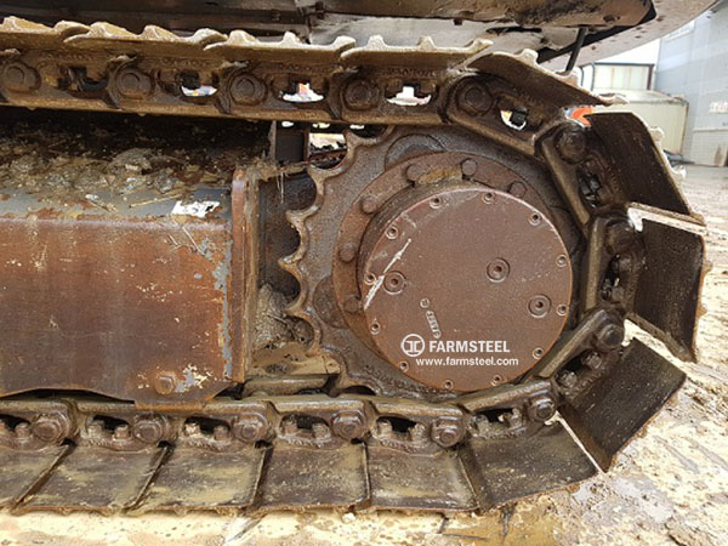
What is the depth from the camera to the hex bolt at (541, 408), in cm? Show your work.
Edge pixels: (525, 410), (556, 410)
True size parallel to the image plane ~ 5.9 cm
Size in the image = 556 - 525 = 31 px
Focal length ~ 550 px
Depth = focal length * true size / size in the image = 550 * 5.9 / 31 = 104.7 cm
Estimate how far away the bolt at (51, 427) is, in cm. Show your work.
Edge pixels: (31, 426), (70, 426)
True size parallel to the image plane ~ 7.7 cm
Size in the image = 70 - 31 = 39 px
Depth = focal length * true size / size in the image = 550 * 7.7 / 39 = 108.6 cm
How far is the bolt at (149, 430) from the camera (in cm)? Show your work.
Edge pixels: (132, 430), (163, 430)
True size parallel to the image plane ~ 6.0 cm
Size in the image = 163 - 132 = 31 px
Depth = focal length * true size / size in the image = 550 * 6.0 / 31 = 106.5 cm
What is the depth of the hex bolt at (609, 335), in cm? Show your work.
Edge pixels: (594, 337), (624, 337)
True size parallel to the image plane ~ 5.5 cm
Size in the image = 624 - 594 = 30 px
Depth = focal length * true size / size in the image = 550 * 5.5 / 30 = 100.8 cm
